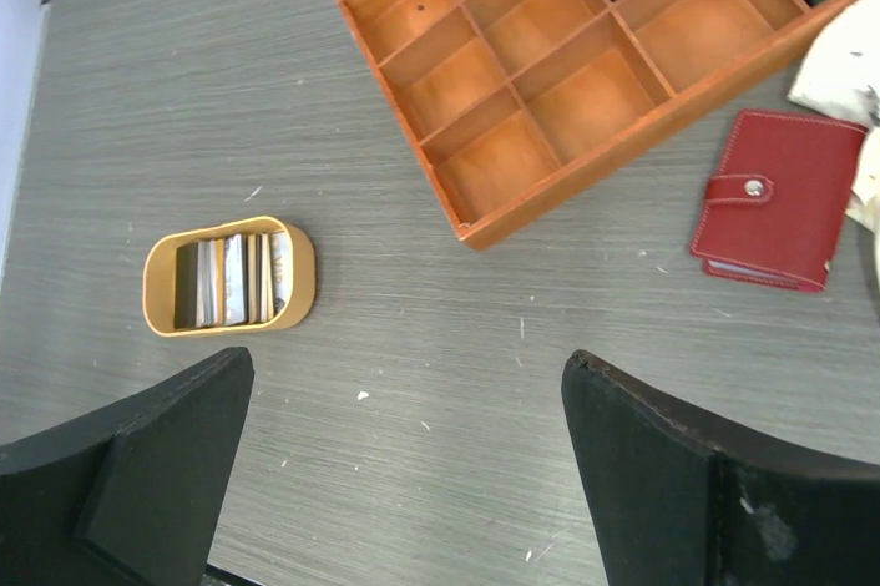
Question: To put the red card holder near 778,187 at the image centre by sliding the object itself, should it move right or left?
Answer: Left.

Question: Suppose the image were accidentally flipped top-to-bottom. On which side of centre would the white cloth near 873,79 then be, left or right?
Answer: Right.

